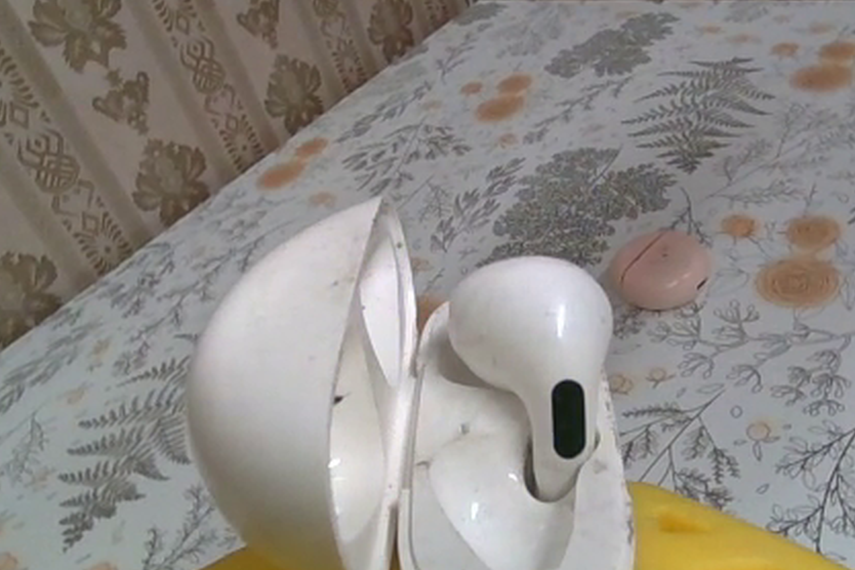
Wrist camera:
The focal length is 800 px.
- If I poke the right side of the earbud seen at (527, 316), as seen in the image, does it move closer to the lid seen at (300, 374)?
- yes
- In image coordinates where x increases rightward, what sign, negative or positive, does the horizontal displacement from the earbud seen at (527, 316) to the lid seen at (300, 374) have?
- negative
